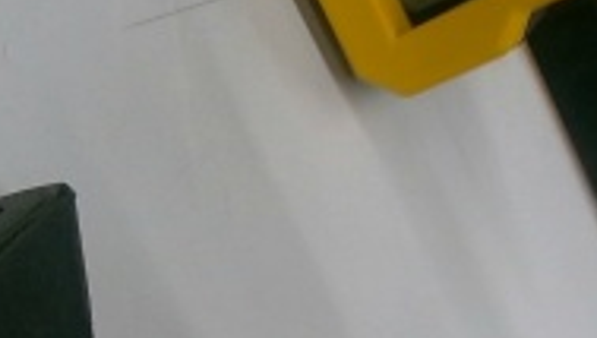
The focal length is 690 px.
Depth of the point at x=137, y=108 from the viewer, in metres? about 0.143 metres
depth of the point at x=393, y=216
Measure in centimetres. about 21.0 centimetres
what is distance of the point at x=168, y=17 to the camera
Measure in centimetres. about 15.9 centimetres
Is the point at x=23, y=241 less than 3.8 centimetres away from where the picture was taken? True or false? false
